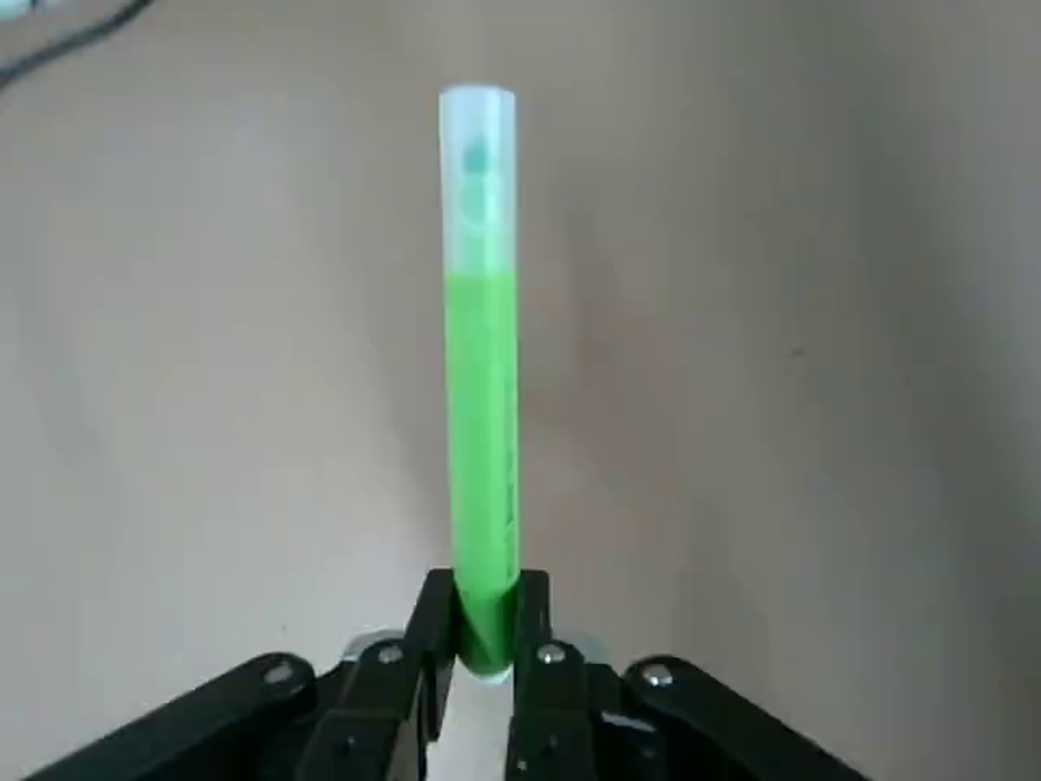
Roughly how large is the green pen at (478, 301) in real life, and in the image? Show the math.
Actual size ≈ 12.8 cm
Endpoints: (477, 85), (482, 675)
Size in pixels = sqrt((482 - 477)^2 + (675 - 85)^2) = 590 px
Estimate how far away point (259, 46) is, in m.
0.334
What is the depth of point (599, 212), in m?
0.332
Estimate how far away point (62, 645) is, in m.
0.324
